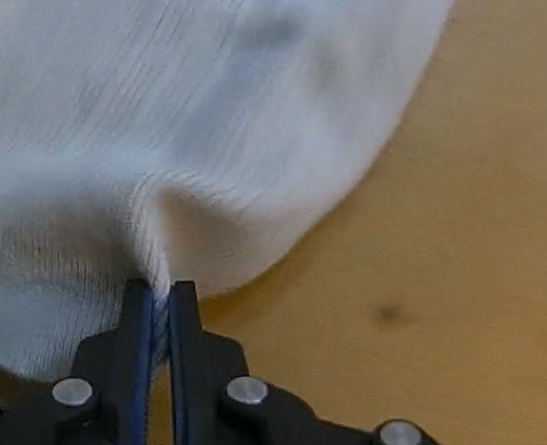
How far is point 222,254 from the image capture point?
127mm

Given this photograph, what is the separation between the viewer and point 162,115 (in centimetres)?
13.7

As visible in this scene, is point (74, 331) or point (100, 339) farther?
point (74, 331)

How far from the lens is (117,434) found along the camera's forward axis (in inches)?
2.87

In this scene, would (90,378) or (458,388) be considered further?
(458,388)

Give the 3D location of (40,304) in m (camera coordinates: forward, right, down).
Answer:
(0.122, -0.061, 0.023)

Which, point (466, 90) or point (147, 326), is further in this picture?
point (466, 90)

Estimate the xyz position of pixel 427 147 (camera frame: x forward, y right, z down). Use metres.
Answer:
(0.164, 0.054, -0.024)

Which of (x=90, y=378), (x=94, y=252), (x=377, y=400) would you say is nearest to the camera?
(x=90, y=378)

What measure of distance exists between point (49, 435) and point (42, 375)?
62 millimetres

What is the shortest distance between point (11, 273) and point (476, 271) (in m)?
0.14

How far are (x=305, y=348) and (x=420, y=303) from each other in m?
0.04

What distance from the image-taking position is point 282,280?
15.0cm

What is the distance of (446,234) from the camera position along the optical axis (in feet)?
0.52

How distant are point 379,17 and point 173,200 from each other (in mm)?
92

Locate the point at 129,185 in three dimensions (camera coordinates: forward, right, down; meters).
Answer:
(0.112, -0.033, -0.009)

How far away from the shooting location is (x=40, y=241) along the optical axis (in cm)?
11.8

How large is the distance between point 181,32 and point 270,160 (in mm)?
52

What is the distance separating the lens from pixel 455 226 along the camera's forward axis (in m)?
0.16

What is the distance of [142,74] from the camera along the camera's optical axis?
14.0 cm

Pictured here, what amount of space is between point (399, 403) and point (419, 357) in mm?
15

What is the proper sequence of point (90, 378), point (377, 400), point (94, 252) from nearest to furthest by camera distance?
point (90, 378) < point (94, 252) < point (377, 400)

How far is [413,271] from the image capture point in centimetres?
15.4
